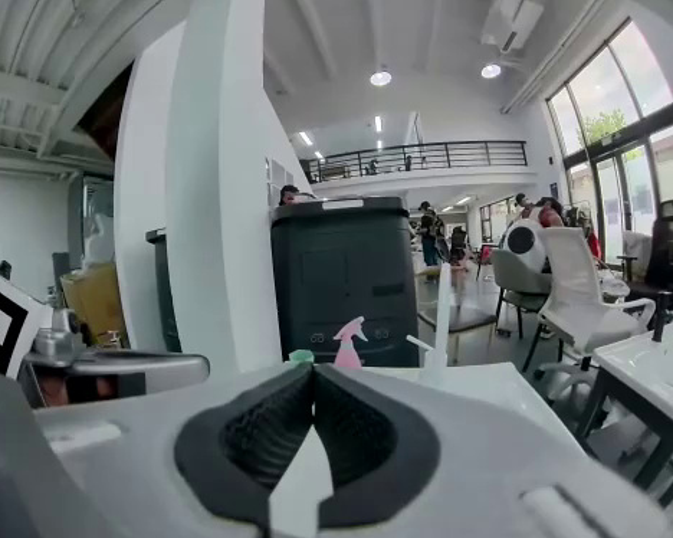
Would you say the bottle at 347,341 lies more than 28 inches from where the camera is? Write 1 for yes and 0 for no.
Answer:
0
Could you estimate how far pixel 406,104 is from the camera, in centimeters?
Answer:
494.5 centimeters
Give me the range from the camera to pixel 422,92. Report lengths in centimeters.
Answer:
468.5 centimeters
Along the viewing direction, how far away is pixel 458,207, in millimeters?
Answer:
6257 millimeters
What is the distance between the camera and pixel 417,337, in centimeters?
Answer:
84.9 centimeters
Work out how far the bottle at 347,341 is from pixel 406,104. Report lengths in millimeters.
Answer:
6644 millimeters
